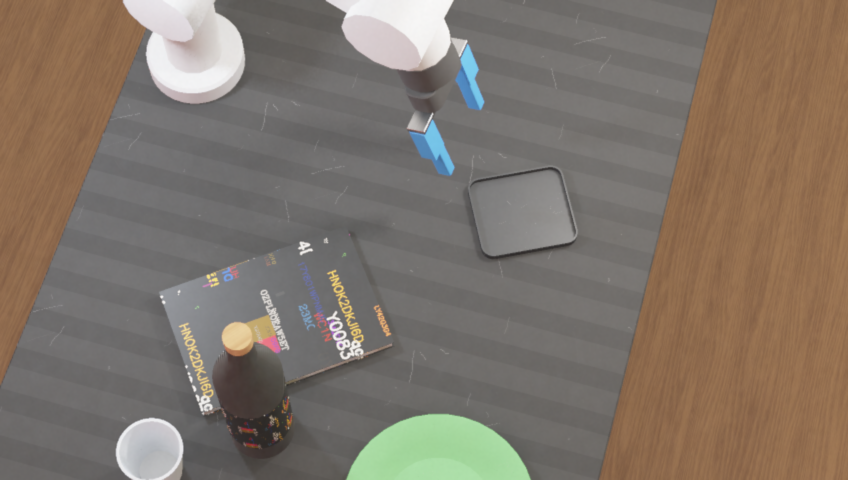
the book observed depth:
2.0 m
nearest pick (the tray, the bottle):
the bottle
